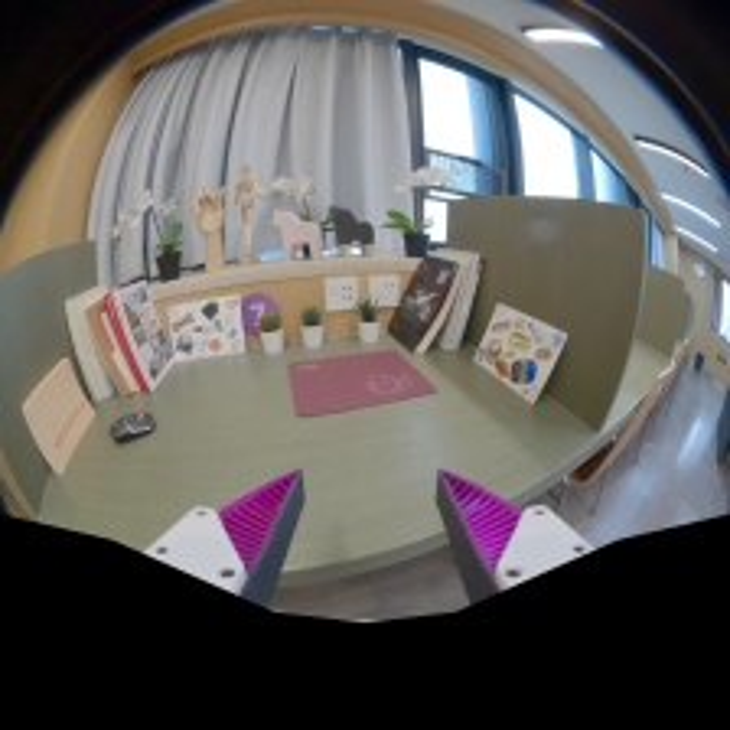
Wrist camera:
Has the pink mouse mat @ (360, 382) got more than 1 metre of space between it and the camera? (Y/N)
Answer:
N
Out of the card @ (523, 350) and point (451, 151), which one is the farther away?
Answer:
point (451, 151)
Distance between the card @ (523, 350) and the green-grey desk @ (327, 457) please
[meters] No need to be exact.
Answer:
0.43 metres
